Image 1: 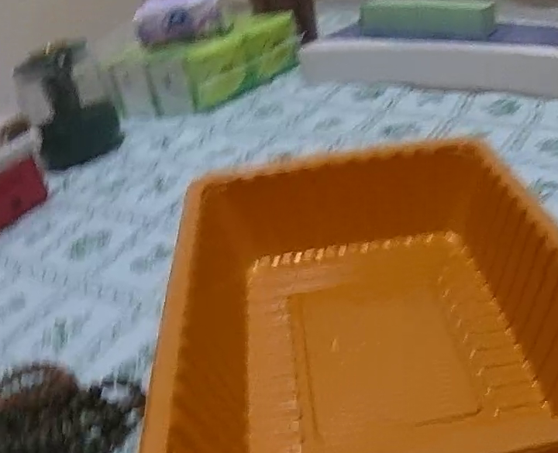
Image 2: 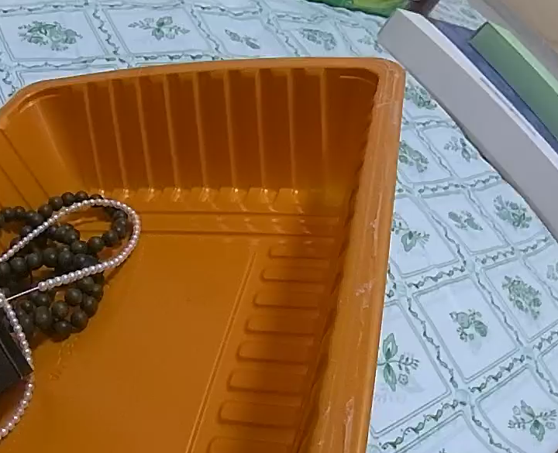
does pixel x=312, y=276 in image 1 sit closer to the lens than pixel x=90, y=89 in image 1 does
yep
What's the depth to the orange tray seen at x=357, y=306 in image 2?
0.139 m
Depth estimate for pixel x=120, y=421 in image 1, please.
0.290 m
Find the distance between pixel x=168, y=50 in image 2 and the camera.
0.471 m
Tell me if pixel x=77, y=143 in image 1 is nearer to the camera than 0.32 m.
nope
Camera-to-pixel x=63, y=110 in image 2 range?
0.298 m
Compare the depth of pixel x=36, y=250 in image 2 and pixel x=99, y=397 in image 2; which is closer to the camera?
pixel x=99, y=397 in image 2
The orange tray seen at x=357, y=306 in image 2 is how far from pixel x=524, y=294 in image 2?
0.391 m
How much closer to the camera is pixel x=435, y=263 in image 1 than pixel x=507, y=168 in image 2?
0.236 m
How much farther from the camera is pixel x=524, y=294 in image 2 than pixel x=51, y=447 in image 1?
0.199 m
